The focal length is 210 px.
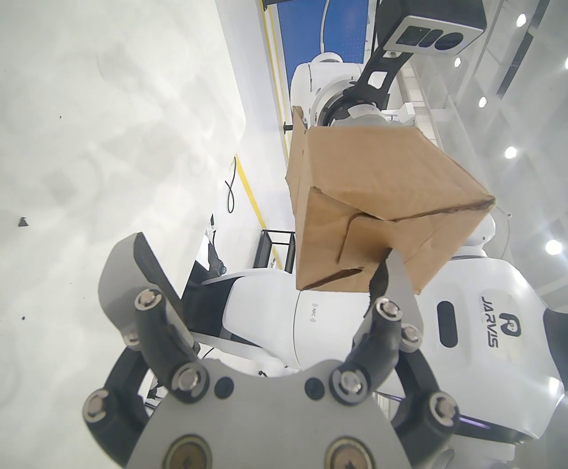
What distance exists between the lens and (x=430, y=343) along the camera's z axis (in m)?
0.316

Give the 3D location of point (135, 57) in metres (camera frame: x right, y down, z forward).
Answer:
(-0.171, -0.227, 0.248)

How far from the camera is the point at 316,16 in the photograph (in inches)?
80.22

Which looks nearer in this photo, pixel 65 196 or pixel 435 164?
pixel 435 164

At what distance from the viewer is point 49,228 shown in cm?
18.4

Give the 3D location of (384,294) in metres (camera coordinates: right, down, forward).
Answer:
(0.048, 0.024, 0.090)

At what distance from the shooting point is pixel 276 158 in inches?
119.29

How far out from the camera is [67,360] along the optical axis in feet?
0.669

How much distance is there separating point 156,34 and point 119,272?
368 millimetres

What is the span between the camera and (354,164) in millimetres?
105

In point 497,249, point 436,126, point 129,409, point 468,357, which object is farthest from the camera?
point 436,126

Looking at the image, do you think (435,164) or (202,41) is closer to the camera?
(435,164)

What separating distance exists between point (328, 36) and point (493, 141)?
374.6 centimetres

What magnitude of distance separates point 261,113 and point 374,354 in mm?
2732

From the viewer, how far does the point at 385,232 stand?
0.340 feet

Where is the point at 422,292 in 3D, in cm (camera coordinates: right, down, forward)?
(26.5, 9.3, 36.2)

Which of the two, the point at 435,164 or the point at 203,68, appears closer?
the point at 435,164

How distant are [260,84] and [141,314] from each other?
277.3 cm

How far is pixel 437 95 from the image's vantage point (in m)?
4.715

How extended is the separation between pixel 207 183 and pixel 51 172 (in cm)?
28.2

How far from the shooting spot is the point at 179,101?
337mm

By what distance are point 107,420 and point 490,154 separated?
5662mm

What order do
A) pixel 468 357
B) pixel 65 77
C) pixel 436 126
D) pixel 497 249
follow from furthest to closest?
1. pixel 436 126
2. pixel 497 249
3. pixel 468 357
4. pixel 65 77
